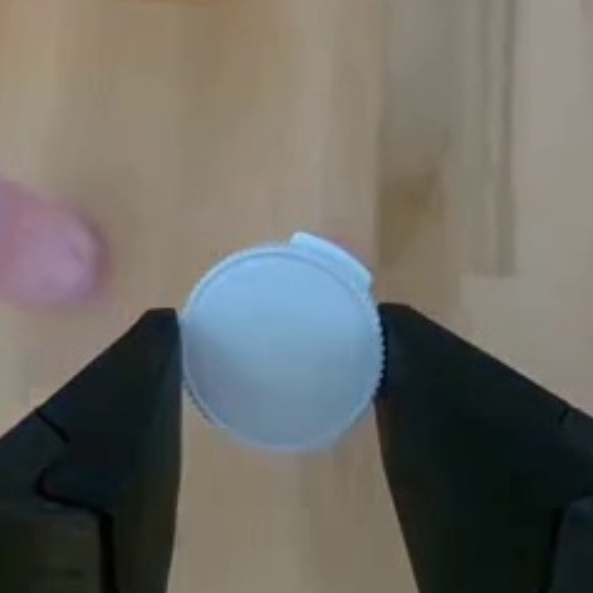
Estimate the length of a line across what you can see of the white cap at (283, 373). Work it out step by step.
Physical span ≈ 2.4 cm
Opposite edges: (273, 243), (290, 448)
Span in pixels = √((290 − 273)² + (448 − 243)²) = 206 px
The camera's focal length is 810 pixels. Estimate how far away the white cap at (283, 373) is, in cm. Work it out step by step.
Depth = focal length × physical span ÷ span in pixels = 810 × 2.4 ÷ 206 = 9.4 cm
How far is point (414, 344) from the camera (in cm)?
9.3
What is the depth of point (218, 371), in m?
0.098
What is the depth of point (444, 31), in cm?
32.1
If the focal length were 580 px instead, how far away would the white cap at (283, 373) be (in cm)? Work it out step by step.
Depth = focal length × physical span ÷ span in pixels = 580 × 2.4 ÷ 206 = 6.8 cm
